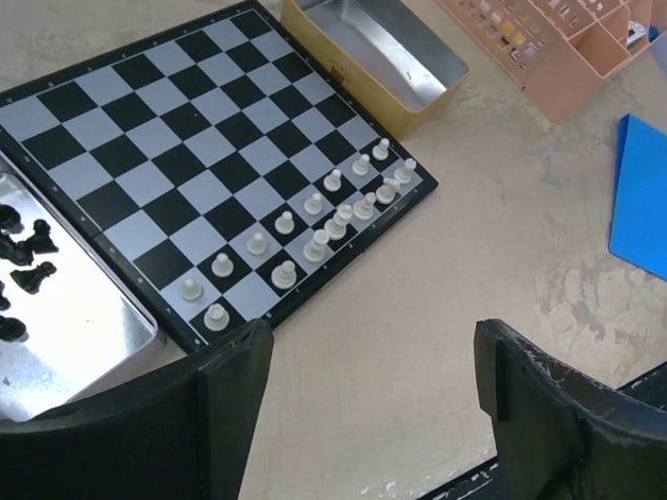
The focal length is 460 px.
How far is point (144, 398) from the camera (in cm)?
8.0
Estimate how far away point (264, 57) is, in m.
0.457
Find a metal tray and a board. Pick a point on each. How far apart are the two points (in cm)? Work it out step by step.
Metal tray: at (90, 340), depth ≈ 32.6 cm
Board: at (175, 140), depth ≈ 39.0 cm
Offset across the image ≈ 16.2 cm
Depth offset = 39.0 - 32.6 = 6.4 cm
Total distance = √(offset across the image² + depth offset²) = √(16.2² + 6.4²) = 17.4 cm
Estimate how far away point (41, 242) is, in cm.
33.4
